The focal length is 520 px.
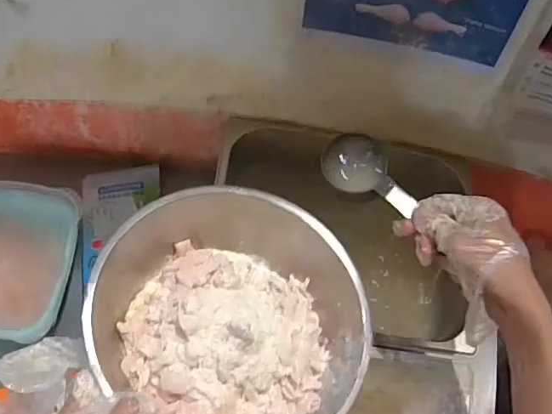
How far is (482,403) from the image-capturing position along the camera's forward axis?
26.52 inches

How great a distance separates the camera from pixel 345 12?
49.6 cm

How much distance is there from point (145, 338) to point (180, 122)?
0.33m

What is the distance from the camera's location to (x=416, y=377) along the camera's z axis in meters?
0.54

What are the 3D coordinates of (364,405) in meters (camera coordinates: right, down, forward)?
(0.121, 0.249, 0.632)

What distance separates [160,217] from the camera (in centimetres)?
59.9

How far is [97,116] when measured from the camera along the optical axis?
0.68 m

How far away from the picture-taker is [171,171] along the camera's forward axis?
0.77 meters

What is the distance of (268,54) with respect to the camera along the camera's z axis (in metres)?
0.56

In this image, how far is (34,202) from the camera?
648mm

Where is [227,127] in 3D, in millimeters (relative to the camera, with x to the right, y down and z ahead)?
(-61, -105, 681)

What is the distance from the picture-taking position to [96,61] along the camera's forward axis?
57.8cm

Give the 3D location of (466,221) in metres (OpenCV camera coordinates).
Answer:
(0.169, 0.007, 0.442)
